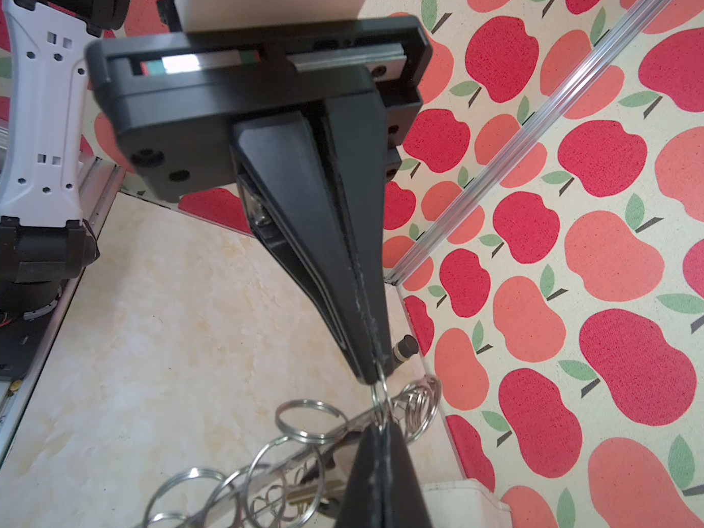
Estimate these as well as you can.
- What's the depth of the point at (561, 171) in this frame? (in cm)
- Roughly 73.6cm
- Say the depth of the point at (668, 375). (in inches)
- Roughly 20.3in
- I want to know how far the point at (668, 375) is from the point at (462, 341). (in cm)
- Roughly 40.1cm
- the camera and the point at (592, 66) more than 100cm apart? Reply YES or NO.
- NO
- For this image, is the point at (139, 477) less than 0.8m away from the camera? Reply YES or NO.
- YES
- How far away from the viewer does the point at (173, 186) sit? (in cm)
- Roughly 12.1cm
